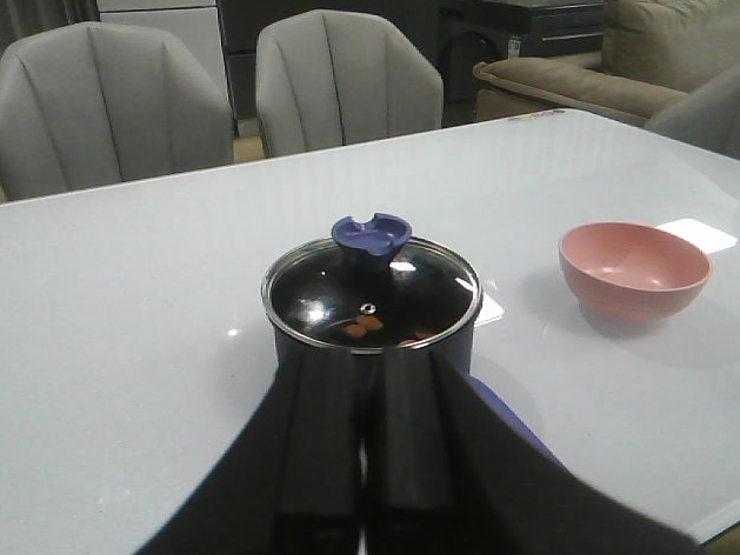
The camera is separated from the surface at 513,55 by 82.2 inches.
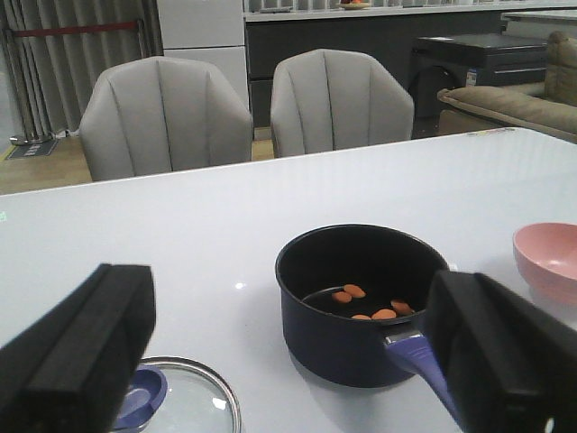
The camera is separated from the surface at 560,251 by 22.3 inches.
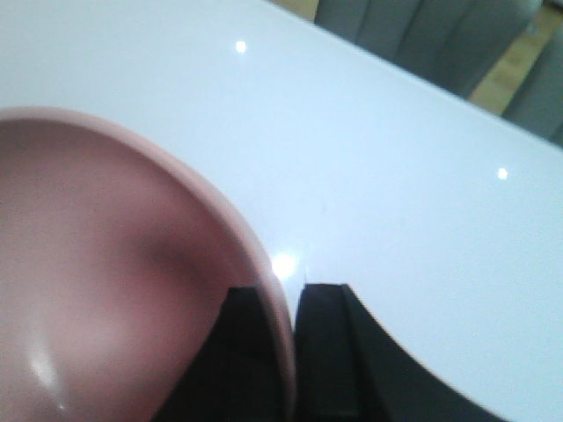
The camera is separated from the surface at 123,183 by 5.5 inches.
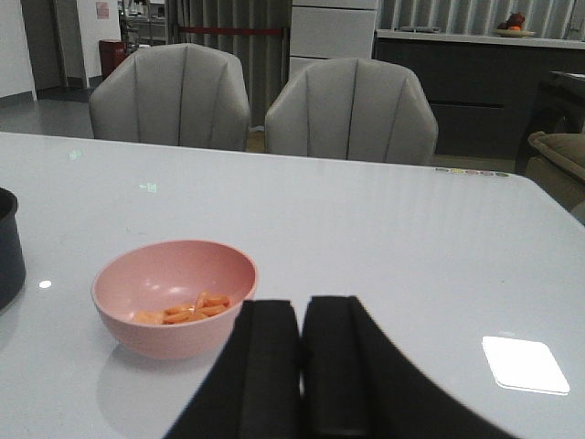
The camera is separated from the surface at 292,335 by 3.9 inches.
